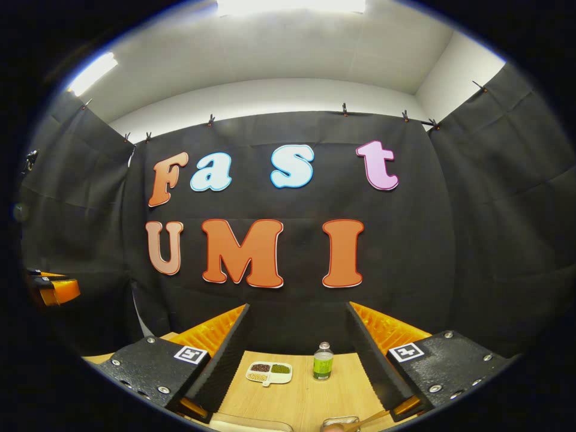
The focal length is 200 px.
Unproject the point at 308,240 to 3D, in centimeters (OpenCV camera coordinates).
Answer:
(8.4, 11.6, 77.6)

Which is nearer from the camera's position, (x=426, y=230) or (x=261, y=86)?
(x=426, y=230)

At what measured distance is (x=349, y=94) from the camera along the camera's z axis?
1.451 metres

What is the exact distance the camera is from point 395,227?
0.751 metres

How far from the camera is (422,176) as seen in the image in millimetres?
804

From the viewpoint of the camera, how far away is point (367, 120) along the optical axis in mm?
938

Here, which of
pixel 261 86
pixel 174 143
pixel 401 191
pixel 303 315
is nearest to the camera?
pixel 303 315

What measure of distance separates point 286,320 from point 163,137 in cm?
148.0

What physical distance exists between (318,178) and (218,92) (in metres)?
1.561

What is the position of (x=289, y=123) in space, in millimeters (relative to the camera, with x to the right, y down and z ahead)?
(3, -589, 961)

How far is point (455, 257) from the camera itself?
2.131 feet

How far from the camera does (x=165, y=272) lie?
2.677ft

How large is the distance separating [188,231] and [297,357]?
835 millimetres

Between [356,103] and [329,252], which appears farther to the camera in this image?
[356,103]

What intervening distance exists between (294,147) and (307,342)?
3.423 feet

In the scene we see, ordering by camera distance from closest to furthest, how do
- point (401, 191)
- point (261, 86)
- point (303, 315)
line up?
point (303, 315) → point (401, 191) → point (261, 86)

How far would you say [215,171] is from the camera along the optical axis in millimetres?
907

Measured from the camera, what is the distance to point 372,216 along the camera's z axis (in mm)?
777

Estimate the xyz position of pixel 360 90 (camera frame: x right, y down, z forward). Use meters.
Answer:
(0.716, -1.465, 1.468)

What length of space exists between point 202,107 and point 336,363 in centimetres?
222.6

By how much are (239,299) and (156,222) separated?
2.141ft

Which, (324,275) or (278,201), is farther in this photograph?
(278,201)

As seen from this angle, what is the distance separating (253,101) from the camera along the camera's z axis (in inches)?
54.48
